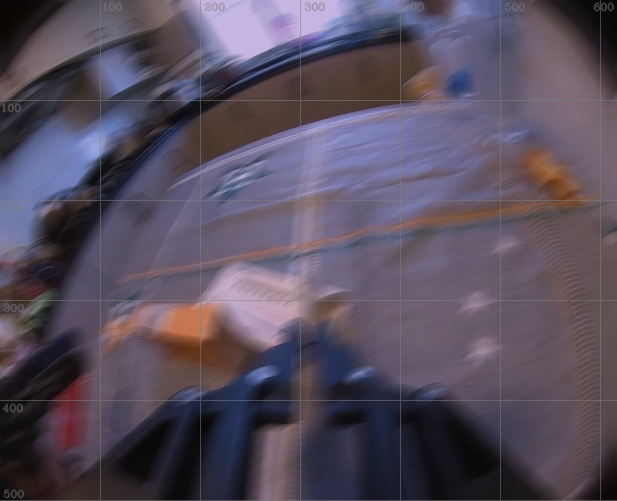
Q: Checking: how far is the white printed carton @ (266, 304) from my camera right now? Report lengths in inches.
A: 6.3
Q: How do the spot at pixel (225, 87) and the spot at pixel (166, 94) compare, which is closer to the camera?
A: spot at pixel (166, 94)
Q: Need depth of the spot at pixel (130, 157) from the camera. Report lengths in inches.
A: 47.2
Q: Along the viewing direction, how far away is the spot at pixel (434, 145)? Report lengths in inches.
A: 8.4
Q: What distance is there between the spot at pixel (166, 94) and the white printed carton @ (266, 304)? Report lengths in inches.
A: 65.2
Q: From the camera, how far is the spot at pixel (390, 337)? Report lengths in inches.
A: 5.1
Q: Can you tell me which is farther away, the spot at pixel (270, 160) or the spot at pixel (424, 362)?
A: spot at pixel (270, 160)
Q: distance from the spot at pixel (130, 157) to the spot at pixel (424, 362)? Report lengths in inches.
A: 74.0
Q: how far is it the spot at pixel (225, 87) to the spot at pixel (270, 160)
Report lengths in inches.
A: 62.6
